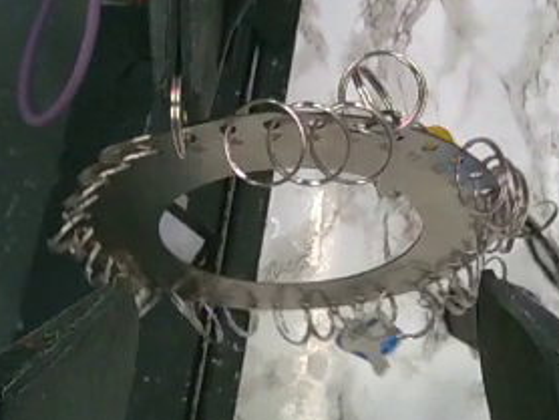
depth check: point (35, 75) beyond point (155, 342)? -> yes
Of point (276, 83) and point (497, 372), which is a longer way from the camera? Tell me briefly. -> Probably point (276, 83).
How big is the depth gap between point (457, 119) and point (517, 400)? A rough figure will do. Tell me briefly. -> Something like 37 centimeters.
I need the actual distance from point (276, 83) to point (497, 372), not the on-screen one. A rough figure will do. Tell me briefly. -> Straight line: 42 centimeters.
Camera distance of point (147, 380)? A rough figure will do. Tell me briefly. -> The depth is 48 centimeters.
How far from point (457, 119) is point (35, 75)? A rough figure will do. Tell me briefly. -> Approximately 31 centimeters.
